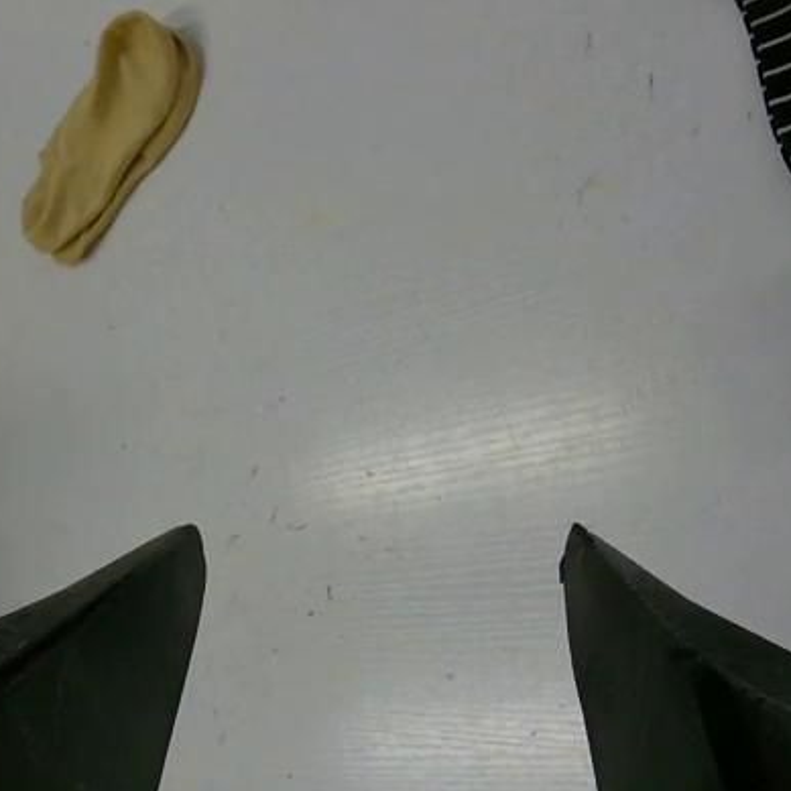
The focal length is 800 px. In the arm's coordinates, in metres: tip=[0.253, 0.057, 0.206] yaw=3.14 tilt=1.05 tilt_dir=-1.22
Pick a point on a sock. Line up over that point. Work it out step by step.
Sock: at (133, 108)
Where the gripper would land: (665, 527)
Error right in the image ≈ -0.297 m
Error up in the image ≈ 0.246 m
Image right, in the arm's axes = (cos(yaw), sin(yaw)) = (cos(3.14), sin(3.14)) = (-1.000, 0.002)
Image up, in the arm's axes = (-sin(yaw), cos(yaw)) = (-0.002, -1.000)
Move = error right · image right + error up · image up = -0.297 · (-1.000, 0.002) + 0.246 · (-0.002, -1.000) = (0.297, -0.247) m
New position = tip + move = (0.253, 0.057) + (0.297, -0.247) = (0.550, -0.190) m
Distance to move = √(0.297² + (-0.247)²) = 0.386 m
Lined up to begin with (within 0.02 m)? 0.386 ≥ 0.02, so no
